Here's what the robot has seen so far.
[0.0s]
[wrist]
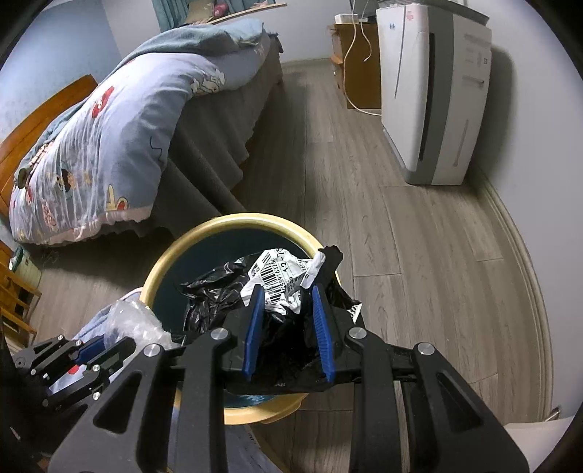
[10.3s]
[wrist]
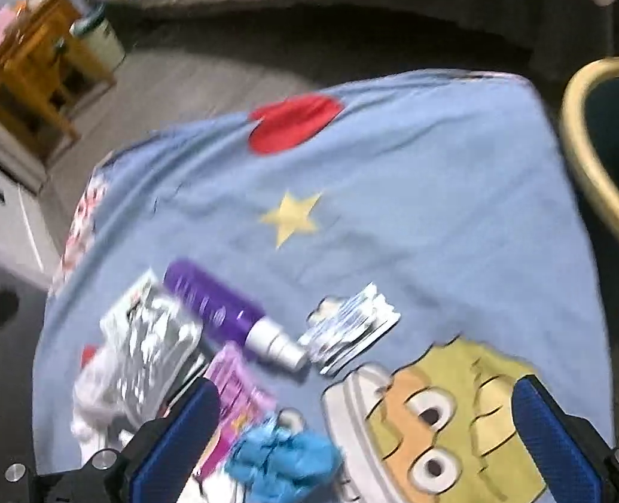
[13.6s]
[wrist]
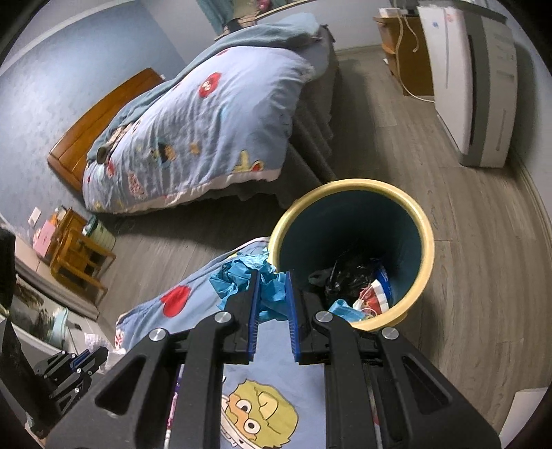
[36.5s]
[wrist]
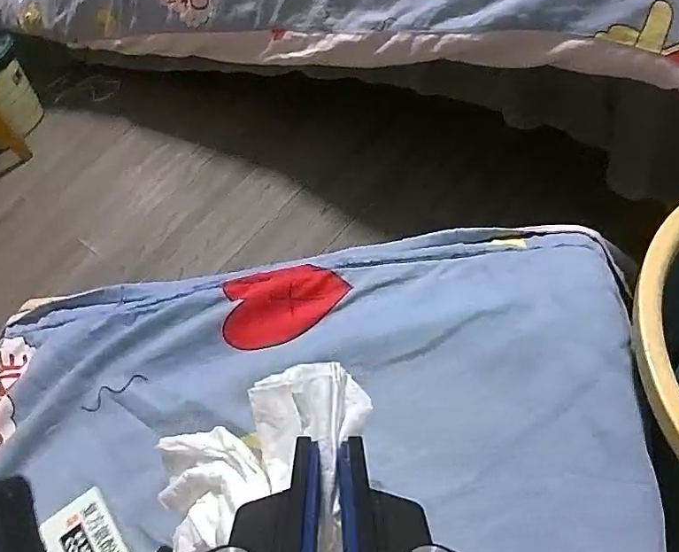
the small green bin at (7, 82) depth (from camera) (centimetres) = 129.0
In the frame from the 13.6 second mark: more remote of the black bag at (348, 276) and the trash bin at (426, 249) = black bag
